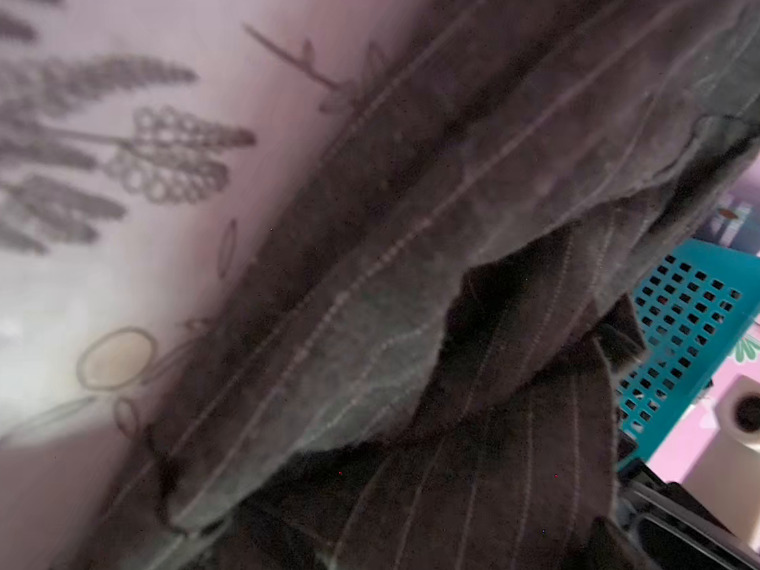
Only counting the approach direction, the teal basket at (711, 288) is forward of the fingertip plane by 10 inches.
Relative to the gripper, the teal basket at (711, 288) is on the right.
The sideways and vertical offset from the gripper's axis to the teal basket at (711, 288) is 9 inches right and 3 inches down.
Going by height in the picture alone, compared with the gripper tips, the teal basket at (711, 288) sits higher.
